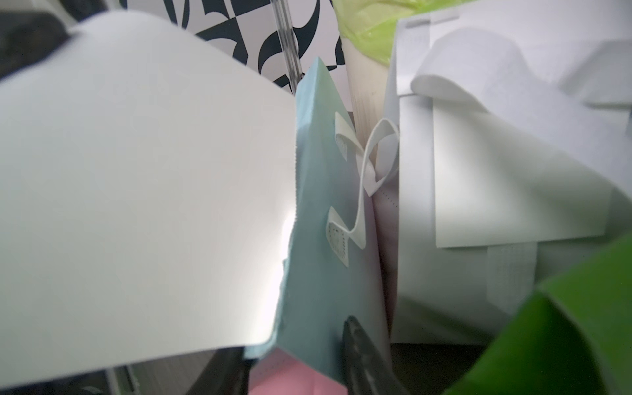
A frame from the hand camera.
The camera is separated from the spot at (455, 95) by 8.9 centimeters.
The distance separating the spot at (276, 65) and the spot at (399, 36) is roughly 63.6 centimeters.
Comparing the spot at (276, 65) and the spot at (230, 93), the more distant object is the spot at (276, 65).
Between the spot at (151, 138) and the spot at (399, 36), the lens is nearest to the spot at (151, 138).
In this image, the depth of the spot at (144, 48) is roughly 6.3 centimeters.
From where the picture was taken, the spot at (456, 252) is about 14.1 centimeters away.
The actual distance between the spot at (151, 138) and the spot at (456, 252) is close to 16.7 centimeters.
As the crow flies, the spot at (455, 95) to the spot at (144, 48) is 11.0 centimeters.
